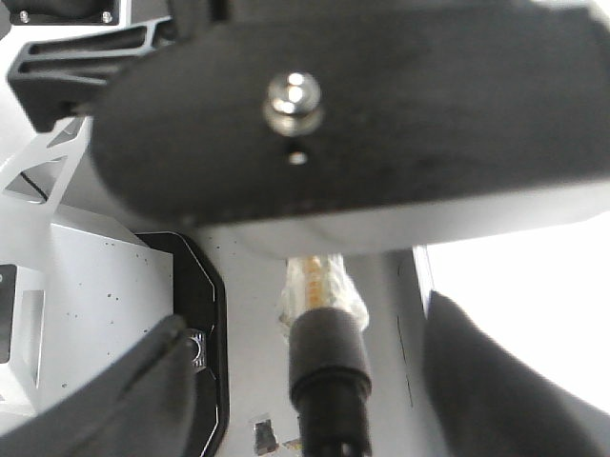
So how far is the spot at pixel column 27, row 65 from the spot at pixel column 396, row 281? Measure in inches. Around 40.5 inches, point to point.
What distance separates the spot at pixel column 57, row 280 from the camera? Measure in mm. It's about 555 millimetres away.
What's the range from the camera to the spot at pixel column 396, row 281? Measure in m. 1.097 metres from the camera.
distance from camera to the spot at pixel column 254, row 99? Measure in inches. 2.2 inches or so.
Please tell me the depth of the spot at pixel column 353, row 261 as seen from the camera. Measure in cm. Depth: 110.3 centimetres.
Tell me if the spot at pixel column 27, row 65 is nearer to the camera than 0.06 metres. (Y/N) N
